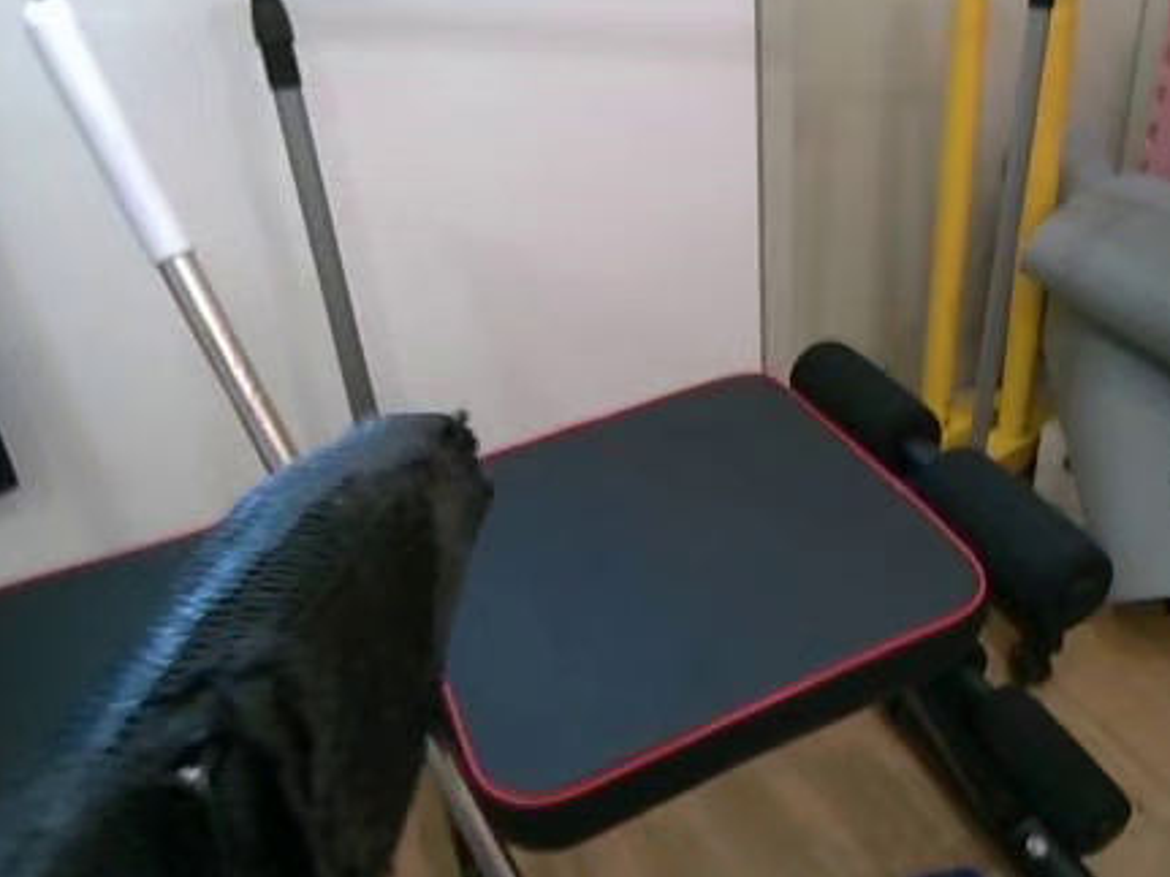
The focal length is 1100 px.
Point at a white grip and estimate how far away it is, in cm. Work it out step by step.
Position in the image: (55, 33)
Opposite edges: (38, 0), (169, 256)
Size in pixels = √((169 − 38)² + (256 − 0)²) = 288 px
Actual size ≈ 14.4 cm
Depth = focal length × actual size / size in pixels = 1100 × 14.4 / 288 = 55.0 cm
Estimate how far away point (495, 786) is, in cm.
50.3
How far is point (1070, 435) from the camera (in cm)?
116.7
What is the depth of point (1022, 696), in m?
0.914
